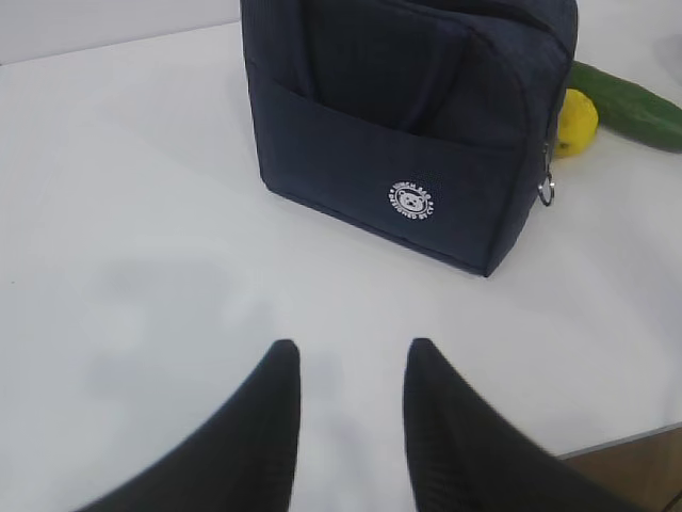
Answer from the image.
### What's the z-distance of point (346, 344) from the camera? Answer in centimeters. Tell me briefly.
Its depth is about 39 centimetres.

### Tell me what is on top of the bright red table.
The table is white, not red; a dark bag, a yellow item and a long green item are on it.

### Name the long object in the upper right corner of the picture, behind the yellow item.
It is a long green item that looks like a cucumber.

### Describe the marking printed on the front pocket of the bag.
It is a round white logo with a bear's face in the middle and lettering around it.

